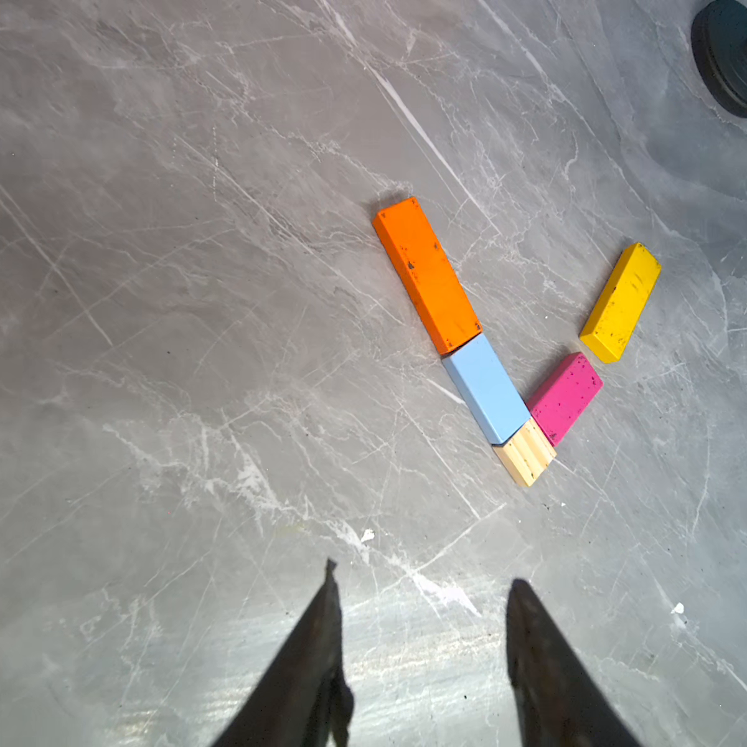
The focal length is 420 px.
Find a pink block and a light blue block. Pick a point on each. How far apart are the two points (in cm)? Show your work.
Pink block: pixel (563, 398), depth ≈ 27.9 cm
Light blue block: pixel (480, 377), depth ≈ 25.6 cm
Difference in the image plane ≈ 5.9 cm
Depth difference = 27.9 − 25.6 = 2.3 cm
Distance = √(difference in the image plane² + depth difference²) = √(5.9² + 2.3²) = 6.3 cm
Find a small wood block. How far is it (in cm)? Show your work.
Position in the image: (409, 239)
Opposite edges: (392, 206), (462, 344)
Size in the image = √((462 − 392)² + (344 − 206)²) = 155 px
Real size ≈ 8.8 cm
Distance = focal length × real size / size in the image = 420 × 8.8 / 155 = 23.8 cm
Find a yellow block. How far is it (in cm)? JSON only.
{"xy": [612, 320], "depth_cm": 30.5}
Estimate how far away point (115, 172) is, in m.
0.21
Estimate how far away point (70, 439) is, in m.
0.19
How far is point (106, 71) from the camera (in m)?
0.21
